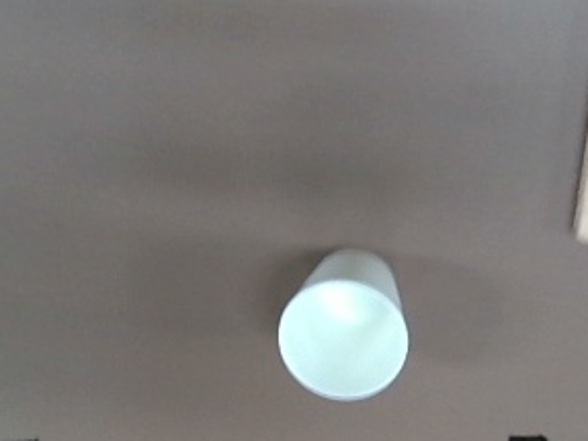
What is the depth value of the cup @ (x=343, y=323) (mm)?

Approximately 476 mm

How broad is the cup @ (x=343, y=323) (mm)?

Approximately 73 mm

